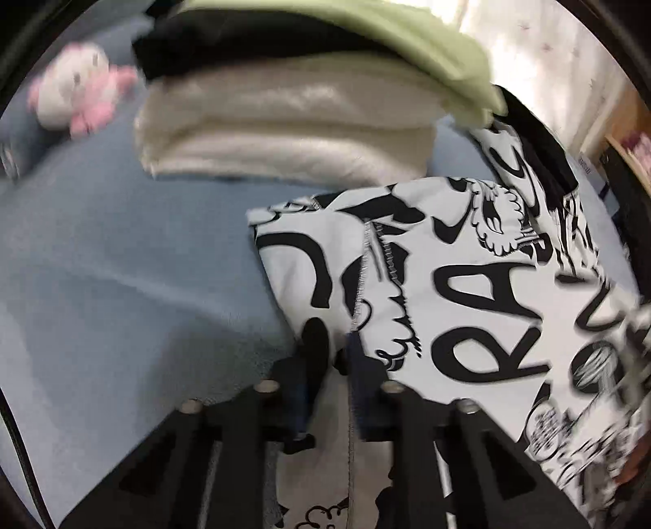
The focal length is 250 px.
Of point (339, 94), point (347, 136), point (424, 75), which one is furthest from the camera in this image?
point (347, 136)

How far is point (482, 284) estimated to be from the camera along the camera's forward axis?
14.9 cm

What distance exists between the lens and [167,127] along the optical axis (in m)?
0.148

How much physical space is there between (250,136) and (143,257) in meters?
0.114

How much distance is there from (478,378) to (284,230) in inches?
5.71

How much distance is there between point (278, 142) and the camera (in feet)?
0.519

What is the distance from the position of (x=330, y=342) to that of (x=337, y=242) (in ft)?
0.183

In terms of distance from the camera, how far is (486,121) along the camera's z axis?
12.8 centimetres

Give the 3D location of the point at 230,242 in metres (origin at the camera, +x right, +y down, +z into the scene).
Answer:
(-0.060, -0.023, 0.153)

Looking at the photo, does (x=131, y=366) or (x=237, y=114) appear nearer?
(x=131, y=366)

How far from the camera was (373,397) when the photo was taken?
77 millimetres

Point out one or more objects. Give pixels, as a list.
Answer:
- blue bed cover [102, 265]

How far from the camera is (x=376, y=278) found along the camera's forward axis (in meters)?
0.135

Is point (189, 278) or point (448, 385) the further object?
point (189, 278)

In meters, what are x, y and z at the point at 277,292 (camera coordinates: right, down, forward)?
(-0.025, 0.008, 0.132)

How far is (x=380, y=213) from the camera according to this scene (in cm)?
15.6

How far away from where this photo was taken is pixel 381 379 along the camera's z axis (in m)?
0.086

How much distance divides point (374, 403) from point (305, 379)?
26 mm
